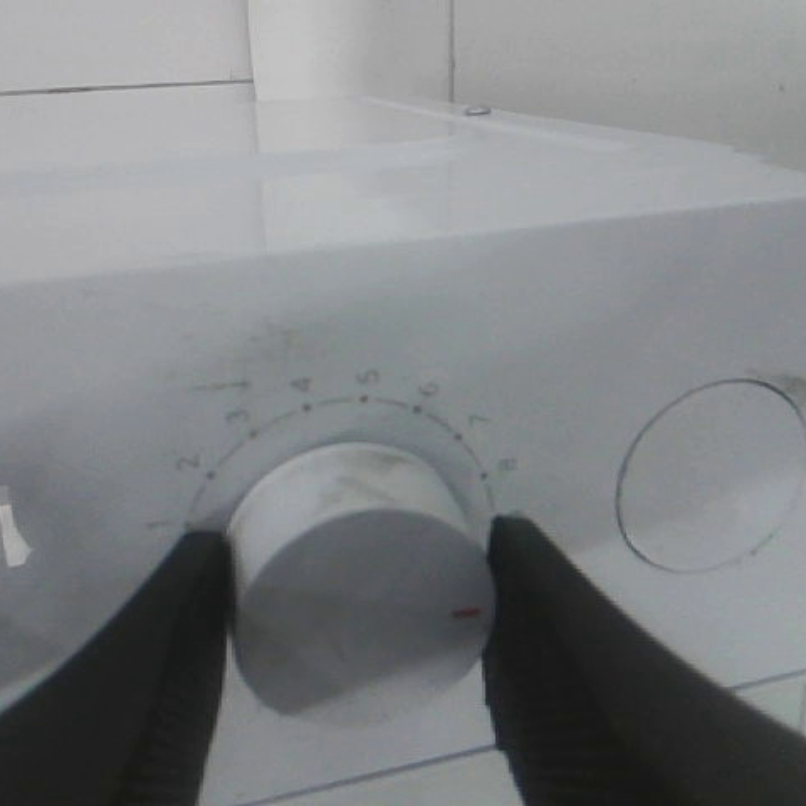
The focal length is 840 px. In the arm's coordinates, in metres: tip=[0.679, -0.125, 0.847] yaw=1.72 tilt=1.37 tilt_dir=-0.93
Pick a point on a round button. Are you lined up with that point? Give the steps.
Round button: at (712, 476)
Going straight down, the gripper lands at: (343, 589)
Error right in the image ≈ -0.006 m (as if seen from straight overhead; perspective puts the point's pixel right of the landing spot)
Error up in the image ≈ 0.000 m
Image right, in the arm's axes = (cos(yaw), sin(yaw)) = (cos(1.72), sin(1.72)) = (-0.149, 0.989)
Image up, in the arm's axes = (-sin(yaw), cos(yaw)) = (-0.989, -0.149)
Move = error right * image right + error up * image up = -0.006 * (-0.149, 0.989) + 0.000 * (-0.989, -0.149) = (0.001, -0.006) m
New position = tip + move = (0.679, -0.125) + (0.001, -0.006) = (0.680, -0.131) m
Length of the move = sqrt(0.001^2 + (-0.006)^2) = 0.006 m
Lined up (within 0.02 m)? 0.006 < 0.02, so yes
